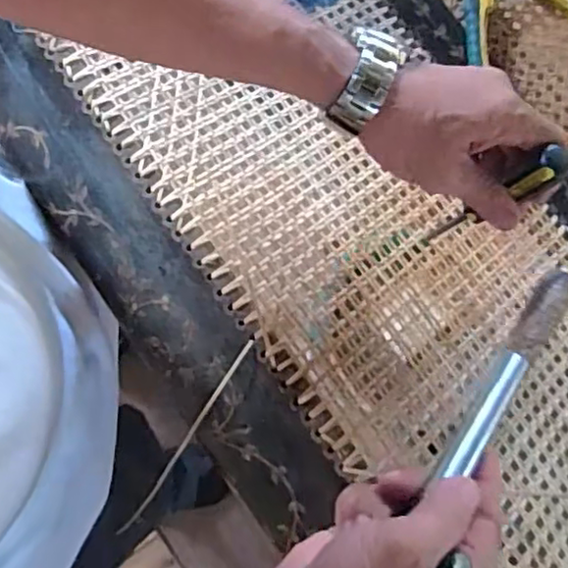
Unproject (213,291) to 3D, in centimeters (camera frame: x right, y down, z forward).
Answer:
(-5.1, 0.2, 44.3)

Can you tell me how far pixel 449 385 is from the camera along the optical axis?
491 mm

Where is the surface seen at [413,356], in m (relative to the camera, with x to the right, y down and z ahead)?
(0.091, 0.048, 0.485)

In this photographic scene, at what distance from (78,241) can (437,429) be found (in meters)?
0.287

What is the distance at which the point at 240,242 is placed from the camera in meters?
0.454

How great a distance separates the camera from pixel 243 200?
46.5 cm

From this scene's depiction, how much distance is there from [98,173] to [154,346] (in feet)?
0.423

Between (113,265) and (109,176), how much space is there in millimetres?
64

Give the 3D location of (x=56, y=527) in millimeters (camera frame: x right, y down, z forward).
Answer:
(-177, 182, 504)

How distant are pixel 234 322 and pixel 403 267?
0.147 meters

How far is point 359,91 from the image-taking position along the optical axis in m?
0.353

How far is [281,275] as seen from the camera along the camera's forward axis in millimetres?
461

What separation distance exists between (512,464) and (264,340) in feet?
0.668

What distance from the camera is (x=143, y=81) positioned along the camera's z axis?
45.9cm

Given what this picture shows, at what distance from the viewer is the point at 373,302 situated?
0.487m

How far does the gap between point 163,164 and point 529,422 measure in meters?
0.332

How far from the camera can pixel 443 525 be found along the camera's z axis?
0.350 m

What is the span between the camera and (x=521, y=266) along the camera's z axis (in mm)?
555
